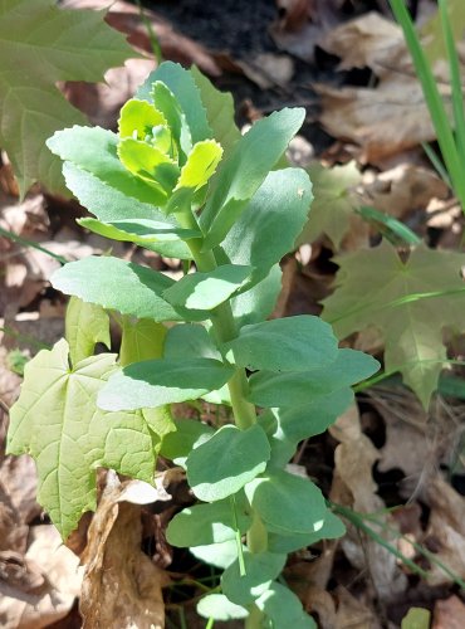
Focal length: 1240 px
Please compare the green grass blade @ [388, 225] and the maple seedling leaf @ [78, 433] and say which is nearer to the camera. -> the maple seedling leaf
Determine whether the maple seedling leaf @ [78, 433] is wider than 40 millimeters. (Y/N) -> Y
What's the minimum gripper opening that fits around the blade of grass @ [377, 537]? Roughly is fine. -> 3 millimeters
More than 59 millimeters wide: is that true of the sedum plant? (Y/N) -> Y
